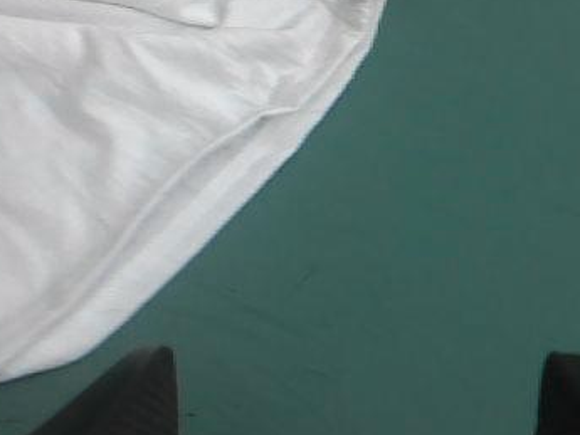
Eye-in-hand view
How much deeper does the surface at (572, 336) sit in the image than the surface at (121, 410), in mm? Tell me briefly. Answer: Just about 298 millimetres.
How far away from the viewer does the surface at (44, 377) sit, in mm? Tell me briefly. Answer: Roughly 359 millimetres.
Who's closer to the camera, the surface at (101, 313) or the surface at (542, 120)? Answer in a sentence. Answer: The closer one is the surface at (101, 313).
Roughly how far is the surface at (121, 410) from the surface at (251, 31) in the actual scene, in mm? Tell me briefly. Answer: Just about 337 millimetres.
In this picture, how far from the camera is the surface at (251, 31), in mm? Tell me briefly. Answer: Roughly 416 millimetres.
